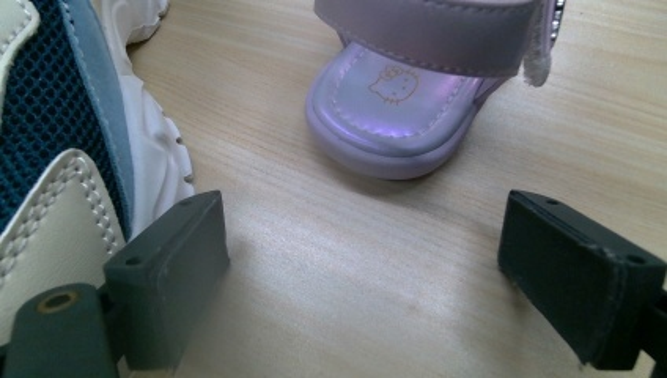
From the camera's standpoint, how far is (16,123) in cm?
6.4

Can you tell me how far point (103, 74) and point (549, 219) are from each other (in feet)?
0.36

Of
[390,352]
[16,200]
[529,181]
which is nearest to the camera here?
[16,200]

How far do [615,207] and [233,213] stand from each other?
0.12 m

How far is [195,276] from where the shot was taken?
0.244 feet

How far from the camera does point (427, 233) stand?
0.11 metres

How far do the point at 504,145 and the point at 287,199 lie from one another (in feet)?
0.26

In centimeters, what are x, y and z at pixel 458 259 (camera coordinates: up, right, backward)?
(-2.1, 3.8, -10.4)

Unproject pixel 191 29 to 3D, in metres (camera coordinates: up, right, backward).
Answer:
(0.072, -0.064, -0.154)

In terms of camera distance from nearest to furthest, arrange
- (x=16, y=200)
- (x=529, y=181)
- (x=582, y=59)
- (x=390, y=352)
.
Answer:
(x=16, y=200) → (x=390, y=352) → (x=529, y=181) → (x=582, y=59)

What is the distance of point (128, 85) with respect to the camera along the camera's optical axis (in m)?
0.10

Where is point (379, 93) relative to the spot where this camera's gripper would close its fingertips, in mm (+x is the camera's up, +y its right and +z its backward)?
(38, 7, 0)

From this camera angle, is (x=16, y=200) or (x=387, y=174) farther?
(x=387, y=174)

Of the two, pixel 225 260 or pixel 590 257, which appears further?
pixel 225 260

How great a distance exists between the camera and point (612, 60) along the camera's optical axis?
14.3 centimetres

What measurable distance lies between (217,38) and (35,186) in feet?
0.36

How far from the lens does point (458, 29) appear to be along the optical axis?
70 mm

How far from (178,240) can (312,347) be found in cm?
4.9

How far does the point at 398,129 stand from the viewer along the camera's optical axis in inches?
4.14

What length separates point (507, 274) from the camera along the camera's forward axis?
101mm

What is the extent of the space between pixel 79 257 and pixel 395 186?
8.7 cm

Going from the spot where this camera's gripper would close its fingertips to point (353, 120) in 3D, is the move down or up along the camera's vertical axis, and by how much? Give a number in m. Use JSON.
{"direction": "up", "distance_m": 0.028}

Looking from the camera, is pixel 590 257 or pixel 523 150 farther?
pixel 523 150

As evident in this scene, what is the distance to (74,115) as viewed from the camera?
0.07 metres

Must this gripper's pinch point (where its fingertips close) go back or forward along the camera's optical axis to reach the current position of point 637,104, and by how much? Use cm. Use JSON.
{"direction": "forward", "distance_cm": 1.9}

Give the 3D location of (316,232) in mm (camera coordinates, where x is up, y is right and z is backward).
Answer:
(-14, -5, -108)

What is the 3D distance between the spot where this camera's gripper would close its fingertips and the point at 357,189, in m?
0.007
